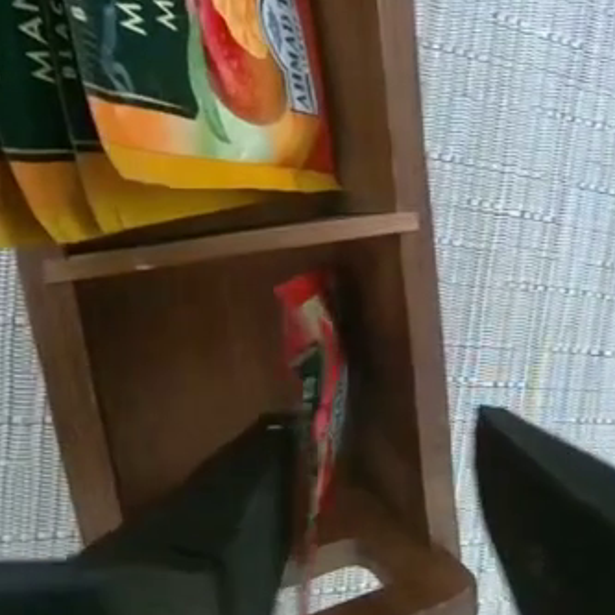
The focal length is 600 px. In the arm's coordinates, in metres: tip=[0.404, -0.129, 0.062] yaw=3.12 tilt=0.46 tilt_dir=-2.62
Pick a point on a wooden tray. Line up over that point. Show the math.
Wooden tray: at (401, 222)
Where the gripper would land: (267, 362)
Error right in the image ≈ 0.007 m
Error up in the image ≈ 0.037 m
Image right, in the arm's axes = (cos(yaw), sin(yaw)) = (cos(3.12), sin(3.12)) = (-1.000, 0.022)
Image up, in the arm's axes = (-sin(yaw), cos(yaw)) = (-0.022, -1.000)
Move = error right × image right + error up × image up = 0.007 × (-1.000, 0.022) + 0.037 × (-0.022, -1.000) = (-0.008, -0.037) m
Target = tip + move = (0.404, -0.129) + (-0.008, -0.037) = (0.396, -0.166) m
Distance to move = √((-0.008)² + (-0.037)²) = 0.038 m
Already lined up (within 0.02 m)? 0.038 ≥ 0.02, so no
